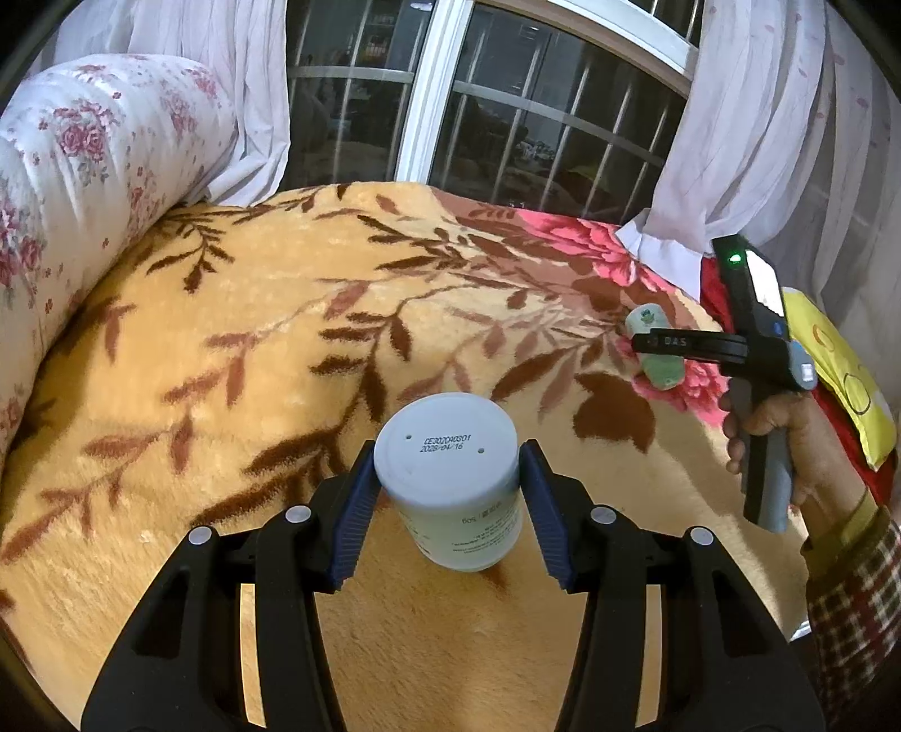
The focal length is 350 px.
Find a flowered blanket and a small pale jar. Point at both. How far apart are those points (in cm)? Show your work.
Flowered blanket: at (282, 316), depth: about 25.8 cm
Small pale jar: at (451, 479), depth: about 9.6 cm
Difference in the image plane: about 15.8 cm
Depth difference = 25.8 - 9.6 = 16.2 cm
Straight-line distance = sqrt(difference in the image plane^2 + depth difference^2) = sqrt(15.8^2 + 16.2^2) = 22.6 cm
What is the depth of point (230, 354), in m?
0.214
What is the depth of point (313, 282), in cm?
30.5
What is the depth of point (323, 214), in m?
0.408
